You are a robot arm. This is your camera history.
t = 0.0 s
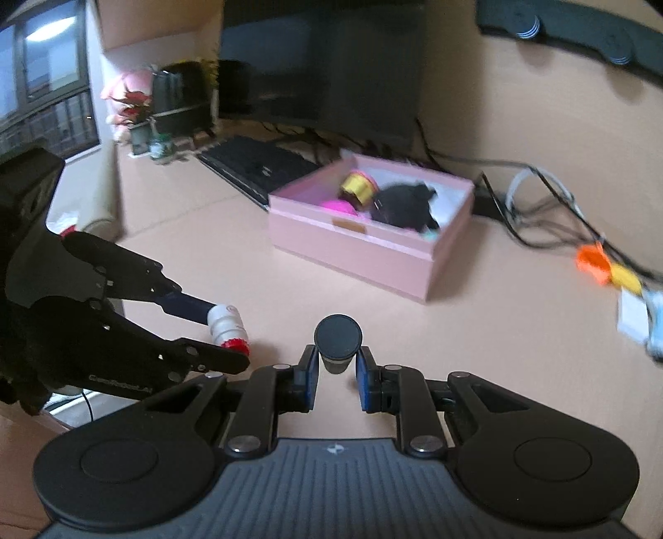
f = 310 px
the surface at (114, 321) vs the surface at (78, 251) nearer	surface at (114, 321)
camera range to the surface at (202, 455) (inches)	2.0
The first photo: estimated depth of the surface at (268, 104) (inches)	24.7
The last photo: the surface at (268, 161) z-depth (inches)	21.3
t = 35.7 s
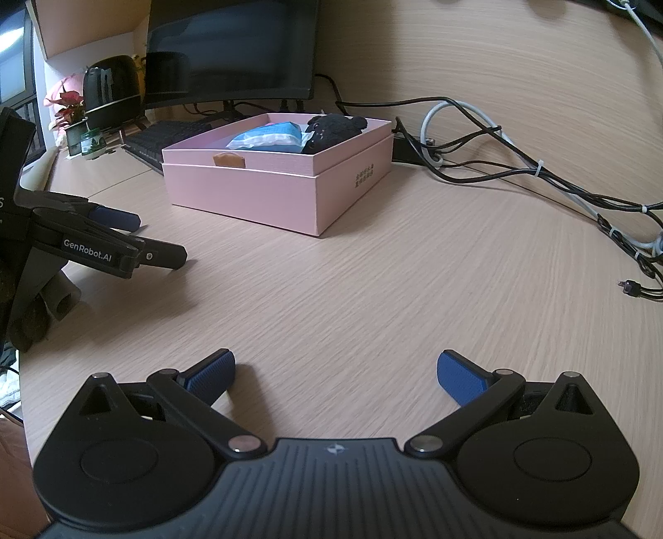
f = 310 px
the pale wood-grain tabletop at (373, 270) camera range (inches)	8.7
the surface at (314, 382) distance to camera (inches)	5.9
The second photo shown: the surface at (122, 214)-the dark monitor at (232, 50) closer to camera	surface at (122, 214)
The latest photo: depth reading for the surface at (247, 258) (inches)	9.1
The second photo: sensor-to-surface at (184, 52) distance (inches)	19.7
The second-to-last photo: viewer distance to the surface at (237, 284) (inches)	12.7
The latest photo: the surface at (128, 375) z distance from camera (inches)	5.7
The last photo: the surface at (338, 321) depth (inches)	7.2
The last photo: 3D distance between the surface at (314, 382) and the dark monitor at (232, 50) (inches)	22.6
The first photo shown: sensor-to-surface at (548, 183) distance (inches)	13.3
